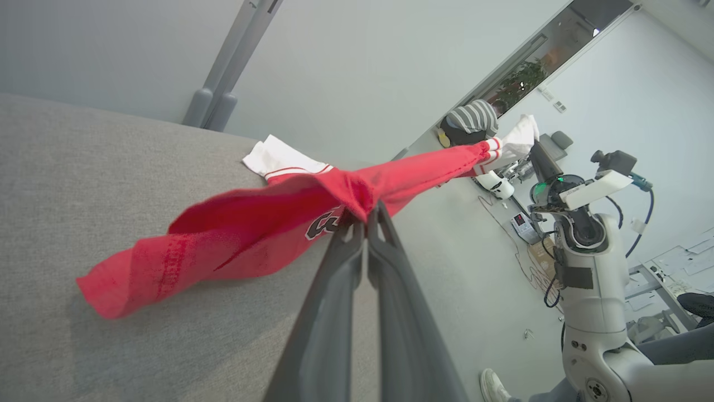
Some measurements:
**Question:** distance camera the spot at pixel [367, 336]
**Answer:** 33.5 cm

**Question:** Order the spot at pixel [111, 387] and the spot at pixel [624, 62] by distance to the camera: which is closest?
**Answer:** the spot at pixel [111, 387]

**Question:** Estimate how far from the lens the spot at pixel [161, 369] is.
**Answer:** 19.7 cm

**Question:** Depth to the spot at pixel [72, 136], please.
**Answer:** 25.3 cm

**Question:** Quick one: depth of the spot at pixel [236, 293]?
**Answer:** 26.6 cm

